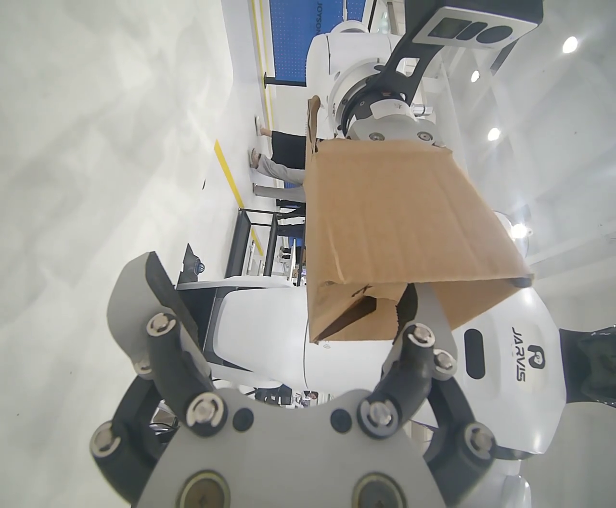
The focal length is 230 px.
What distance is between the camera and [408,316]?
9.6cm

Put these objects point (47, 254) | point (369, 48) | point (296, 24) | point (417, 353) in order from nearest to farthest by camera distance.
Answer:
1. point (417, 353)
2. point (47, 254)
3. point (369, 48)
4. point (296, 24)

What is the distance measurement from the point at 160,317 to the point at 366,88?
229 millimetres

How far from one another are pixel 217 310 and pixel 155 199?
38.8cm

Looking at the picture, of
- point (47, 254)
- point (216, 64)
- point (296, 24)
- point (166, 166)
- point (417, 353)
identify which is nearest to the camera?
point (417, 353)

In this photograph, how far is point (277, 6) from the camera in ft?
6.891

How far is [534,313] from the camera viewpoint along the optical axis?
1.088ft

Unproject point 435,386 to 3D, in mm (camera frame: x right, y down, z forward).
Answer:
(48, 43, 75)

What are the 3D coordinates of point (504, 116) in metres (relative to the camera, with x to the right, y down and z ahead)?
(3.410, -2.299, 3.448)

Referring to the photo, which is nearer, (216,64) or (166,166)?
(166,166)

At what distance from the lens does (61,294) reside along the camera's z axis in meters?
0.156

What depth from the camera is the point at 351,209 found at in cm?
10.0

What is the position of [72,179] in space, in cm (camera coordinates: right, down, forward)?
(-16.0, -5.7, 15.6)

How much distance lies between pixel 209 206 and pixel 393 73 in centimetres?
178.1

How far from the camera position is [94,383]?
0.190 m

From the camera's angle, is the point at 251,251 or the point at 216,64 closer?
the point at 216,64

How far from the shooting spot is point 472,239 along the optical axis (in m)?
0.089

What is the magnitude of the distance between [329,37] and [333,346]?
0.431 meters

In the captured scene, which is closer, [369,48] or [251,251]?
[369,48]

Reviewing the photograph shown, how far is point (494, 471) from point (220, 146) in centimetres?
214.8

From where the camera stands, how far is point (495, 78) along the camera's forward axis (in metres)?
3.535

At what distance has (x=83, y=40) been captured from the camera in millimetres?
141

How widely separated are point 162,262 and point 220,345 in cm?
24.9
